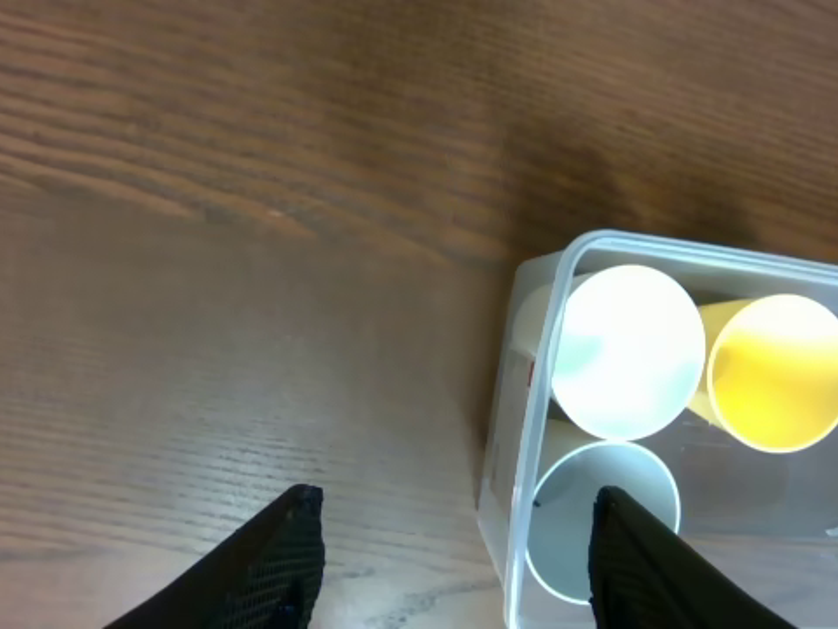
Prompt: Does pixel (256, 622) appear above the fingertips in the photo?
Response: No

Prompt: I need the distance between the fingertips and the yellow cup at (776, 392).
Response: About 26.5 cm

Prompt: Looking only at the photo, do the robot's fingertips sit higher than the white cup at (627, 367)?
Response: No

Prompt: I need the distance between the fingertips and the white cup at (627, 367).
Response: About 18.6 cm

